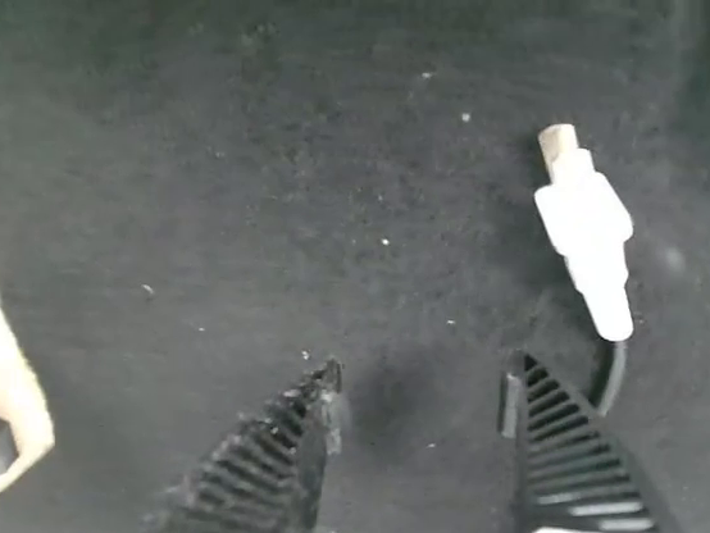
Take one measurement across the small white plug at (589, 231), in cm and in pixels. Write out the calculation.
Actual size ≈ 1.6 cm
Edge pixels: (555, 250), (627, 212)
Size in pixels = √((627 − 555)² + (250 − 212)²) = 81 px
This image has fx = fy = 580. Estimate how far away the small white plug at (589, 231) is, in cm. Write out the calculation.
Depth = focal length × actual size / size in pixels = 580 × 1.6 / 81 = 11.5 cm
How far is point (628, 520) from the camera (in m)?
0.086
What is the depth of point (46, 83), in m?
0.119
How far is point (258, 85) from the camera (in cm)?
12.0
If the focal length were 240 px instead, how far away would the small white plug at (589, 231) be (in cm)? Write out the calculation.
Depth = focal length × actual size / size in pixels = 240 × 1.6 / 81 = 4.7 cm
